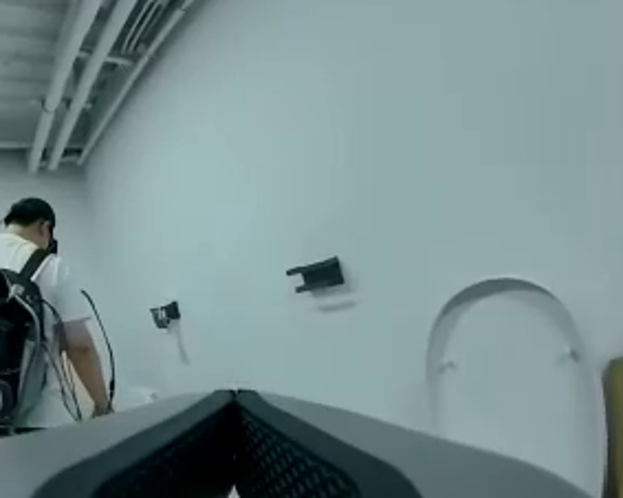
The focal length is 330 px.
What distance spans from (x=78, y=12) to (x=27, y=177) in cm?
176.6

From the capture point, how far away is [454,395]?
0.725 meters

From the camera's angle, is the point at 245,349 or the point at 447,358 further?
the point at 245,349

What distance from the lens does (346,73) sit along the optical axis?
3.335 ft

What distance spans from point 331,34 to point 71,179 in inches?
103.45

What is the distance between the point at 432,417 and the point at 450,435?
0.191 feet

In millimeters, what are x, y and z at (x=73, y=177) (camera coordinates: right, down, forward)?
(-2110, -642, 2453)

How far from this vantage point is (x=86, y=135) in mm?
2414

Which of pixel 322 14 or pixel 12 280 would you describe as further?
pixel 322 14

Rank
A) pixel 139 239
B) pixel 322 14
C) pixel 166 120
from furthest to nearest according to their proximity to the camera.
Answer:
1. pixel 139 239
2. pixel 166 120
3. pixel 322 14

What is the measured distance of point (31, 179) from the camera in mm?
2179

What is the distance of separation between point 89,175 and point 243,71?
1.940 metres

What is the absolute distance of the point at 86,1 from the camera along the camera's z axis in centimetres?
106.0

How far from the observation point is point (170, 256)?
70.31 inches

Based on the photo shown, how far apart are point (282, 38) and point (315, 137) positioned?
425 mm

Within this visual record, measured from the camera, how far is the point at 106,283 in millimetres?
2441

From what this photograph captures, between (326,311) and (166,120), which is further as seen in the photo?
(166,120)

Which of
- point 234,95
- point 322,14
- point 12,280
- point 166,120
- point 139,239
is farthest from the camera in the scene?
point 139,239

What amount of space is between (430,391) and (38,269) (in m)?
1.135

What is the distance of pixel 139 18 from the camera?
4.555 feet

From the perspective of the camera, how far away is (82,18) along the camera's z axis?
113.9cm

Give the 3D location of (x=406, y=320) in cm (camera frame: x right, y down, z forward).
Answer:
(30.0, 22.4, 104.4)

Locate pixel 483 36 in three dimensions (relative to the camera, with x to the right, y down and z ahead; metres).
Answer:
(0.476, -0.551, 0.766)
